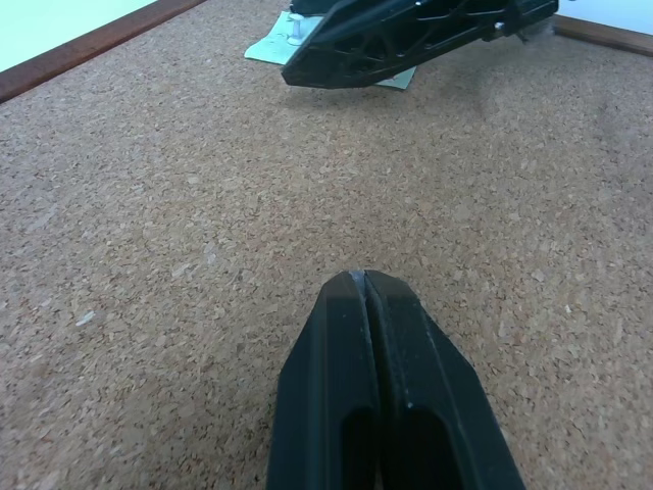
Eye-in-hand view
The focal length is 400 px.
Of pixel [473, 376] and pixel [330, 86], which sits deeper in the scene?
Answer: Pixel [330, 86]
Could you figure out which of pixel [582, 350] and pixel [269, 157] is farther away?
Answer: Pixel [269, 157]
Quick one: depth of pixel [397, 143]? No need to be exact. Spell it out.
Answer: Fourteen centimetres
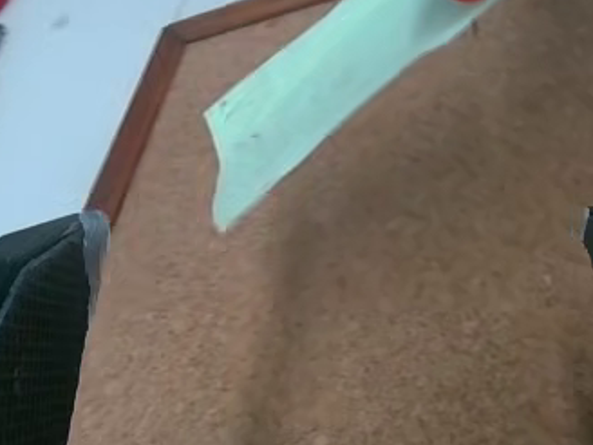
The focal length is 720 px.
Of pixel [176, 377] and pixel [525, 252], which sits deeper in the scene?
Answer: Pixel [176, 377]
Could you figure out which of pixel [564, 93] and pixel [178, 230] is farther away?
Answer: Pixel [178, 230]
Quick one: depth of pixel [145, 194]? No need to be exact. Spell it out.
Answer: Twenty-six centimetres
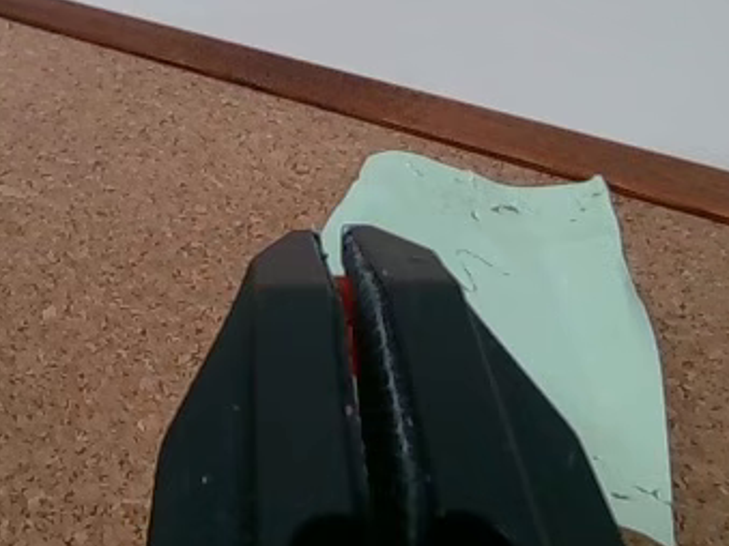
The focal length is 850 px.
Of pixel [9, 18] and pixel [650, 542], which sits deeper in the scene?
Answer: Pixel [9, 18]
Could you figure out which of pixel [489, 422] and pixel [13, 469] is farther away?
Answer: Pixel [13, 469]
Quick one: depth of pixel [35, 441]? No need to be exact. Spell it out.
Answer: Fifteen centimetres
